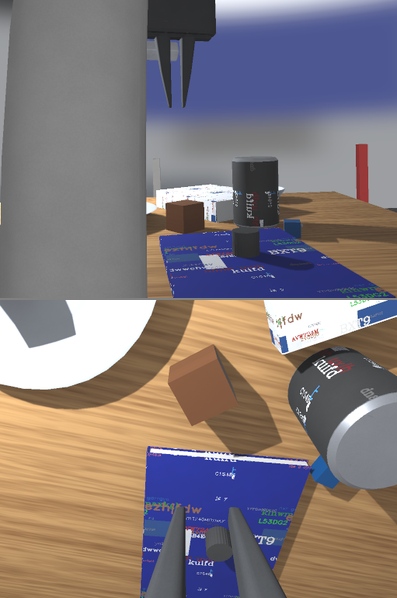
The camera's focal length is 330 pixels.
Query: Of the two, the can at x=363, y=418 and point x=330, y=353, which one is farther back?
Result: I think point x=330, y=353.
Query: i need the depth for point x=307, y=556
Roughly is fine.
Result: Point x=307, y=556 sits about 0.44 metres away.
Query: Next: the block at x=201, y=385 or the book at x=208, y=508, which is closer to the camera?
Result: That would be the block.
